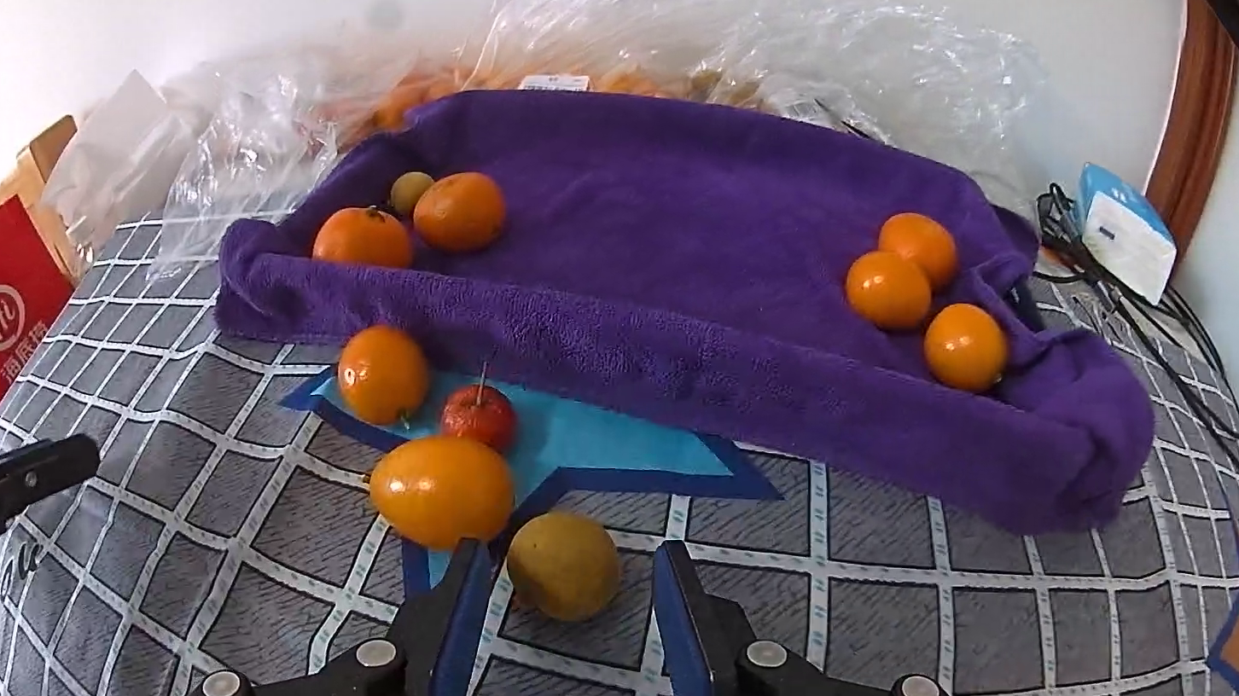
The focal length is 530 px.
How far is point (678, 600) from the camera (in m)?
0.092
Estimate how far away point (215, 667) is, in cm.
11.4
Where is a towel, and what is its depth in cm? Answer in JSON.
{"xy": [677, 249], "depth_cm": 21.9}
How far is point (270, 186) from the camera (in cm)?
28.7
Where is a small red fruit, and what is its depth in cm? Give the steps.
Location: (477, 411)
Endpoints: (445, 403), (516, 425)
Span in pixels = sqrt((516 - 445)^2 + (425 - 403)^2) = 74 px
Real span ≈ 2.2 cm
Distance from the camera = focal length * real span / span in pixels = 530 * 2.2 / 74 = 15.8 cm
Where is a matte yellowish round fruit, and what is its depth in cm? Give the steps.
Location: (562, 557)
Endpoints: (509, 547), (619, 584)
Span in pixels = sqrt((619 - 509)^2 + (584 - 547)^2) = 116 px
Real span ≈ 2.8 cm
Distance from the camera = focal length * real span / span in pixels = 530 * 2.8 / 116 = 12.8 cm
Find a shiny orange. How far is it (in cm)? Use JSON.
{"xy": [966, 345], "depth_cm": 14.7}
